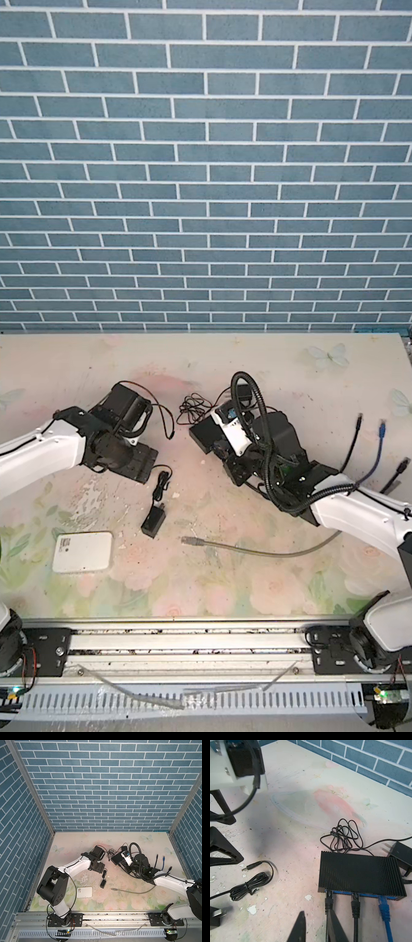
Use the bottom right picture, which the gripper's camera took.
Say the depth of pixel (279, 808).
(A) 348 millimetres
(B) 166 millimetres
A
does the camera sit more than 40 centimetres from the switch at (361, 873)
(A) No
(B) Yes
A
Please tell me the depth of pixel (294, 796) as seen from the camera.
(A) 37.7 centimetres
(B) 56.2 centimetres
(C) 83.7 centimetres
A
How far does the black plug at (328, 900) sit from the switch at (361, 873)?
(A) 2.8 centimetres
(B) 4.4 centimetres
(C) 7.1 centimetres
C
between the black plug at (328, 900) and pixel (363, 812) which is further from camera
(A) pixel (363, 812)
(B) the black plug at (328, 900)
A
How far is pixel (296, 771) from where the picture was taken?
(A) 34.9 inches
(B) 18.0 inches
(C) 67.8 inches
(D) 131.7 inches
B
